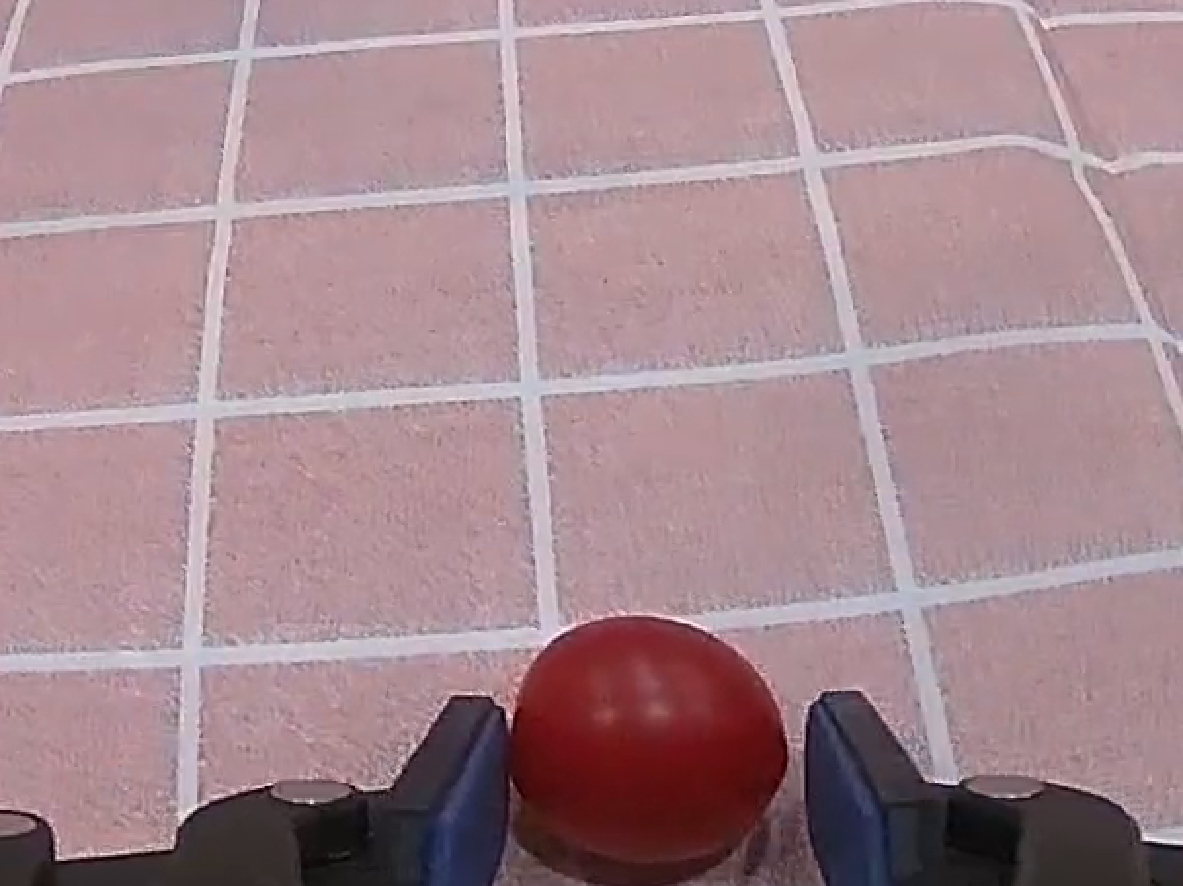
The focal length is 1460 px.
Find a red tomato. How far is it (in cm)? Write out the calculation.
Position in the image: (649, 736)
Endpoints: (650, 615), (650, 883)
Apparent size = 883 - 615 = 268 px
Physical size ≈ 3.1 cm
Depth = focal length × physical size / apparent size = 1460 × 3.1 / 268 = 16.9 cm
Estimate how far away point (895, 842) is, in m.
0.110
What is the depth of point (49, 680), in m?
0.177
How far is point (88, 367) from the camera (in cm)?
20.7
